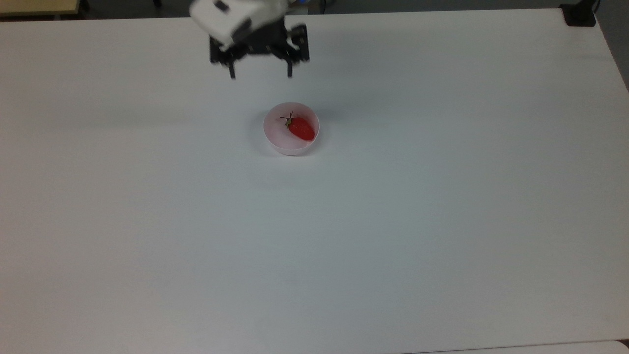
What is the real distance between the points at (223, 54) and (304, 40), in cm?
12.9
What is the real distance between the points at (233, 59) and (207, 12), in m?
0.149
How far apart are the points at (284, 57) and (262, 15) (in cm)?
12.9
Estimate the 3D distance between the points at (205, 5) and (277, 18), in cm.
9.7
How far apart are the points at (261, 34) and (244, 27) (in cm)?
5.3
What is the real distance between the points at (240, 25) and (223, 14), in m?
0.022
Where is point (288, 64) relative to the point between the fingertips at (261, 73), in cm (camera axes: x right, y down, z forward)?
4.7, -0.6, -3.2
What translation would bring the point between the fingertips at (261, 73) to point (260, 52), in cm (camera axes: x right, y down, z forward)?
0.7, -1.4, -6.6
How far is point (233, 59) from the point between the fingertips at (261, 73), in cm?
6.9
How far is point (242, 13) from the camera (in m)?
0.512
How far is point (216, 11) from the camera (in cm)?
51.5
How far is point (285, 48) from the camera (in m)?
0.665
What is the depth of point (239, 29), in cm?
52.4
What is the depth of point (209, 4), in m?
0.517
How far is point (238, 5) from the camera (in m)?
0.512
